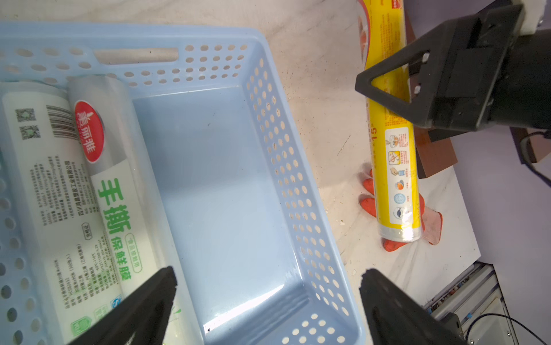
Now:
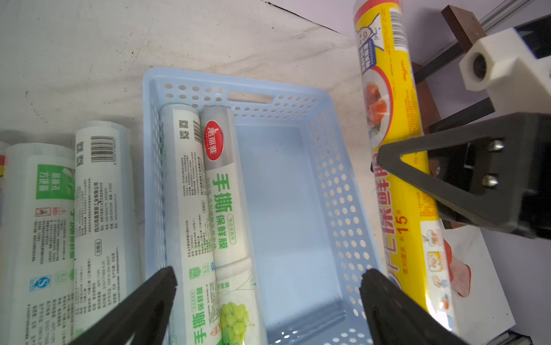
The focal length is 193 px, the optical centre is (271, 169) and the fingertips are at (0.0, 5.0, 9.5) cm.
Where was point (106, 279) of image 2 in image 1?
out of view
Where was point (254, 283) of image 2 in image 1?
[178, 309]
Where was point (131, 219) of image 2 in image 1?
out of view
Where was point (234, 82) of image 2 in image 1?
[98, 34]
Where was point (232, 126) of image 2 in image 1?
[123, 103]
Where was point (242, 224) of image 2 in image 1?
[150, 242]
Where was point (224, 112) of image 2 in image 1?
[103, 85]
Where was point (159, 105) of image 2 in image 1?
out of view
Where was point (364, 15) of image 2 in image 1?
out of view
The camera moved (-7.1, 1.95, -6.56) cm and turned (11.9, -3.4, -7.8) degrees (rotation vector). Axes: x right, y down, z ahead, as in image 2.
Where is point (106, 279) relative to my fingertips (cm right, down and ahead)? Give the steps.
Match in image 1: out of view, so can't triangulate
Depth ≈ 16.9 cm
Right of the camera ≈ -14.5 cm
Down from the camera ≈ 9.0 cm
From the fingertips = (right, down, depth) − fingertips = (-14.5, 9.0, 16.9) − (0.0, 5.0, 9.5) = (-14.5, 4.0, 7.4) cm
If I closed now, would that point be between the fingertips? no
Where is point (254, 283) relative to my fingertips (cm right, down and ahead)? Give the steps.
Match in image 1: (178, 309)
Lens distortion: small
With the camera's turn undone = (178, 309) rotated by (-11.9, 3.4, 7.8) degrees = (152, 359)
Shift in x = 152 − 254 = -102 px
Pixels from centre = 152 − 271 = -119 px
Depth = (focal length × move right − pixels from centre × move ahead) / shift = (193 × (-7.1) − (-119) × (-6.56)) / (-102) = (-1370.3 − 780.64) / (-102) = -2150.94 / (-102) = 21.1 cm
Right of the camera ≈ -1.9 cm
Down from the camera ≈ 11.6 cm
From the fingertips = (right, down, depth) − fingertips = (-1.9, 11.6, 21.1) − (0.0, 5.0, 9.5) = (-1.9, 6.6, 11.6) cm
If I closed now, would that point be between the fingertips? no
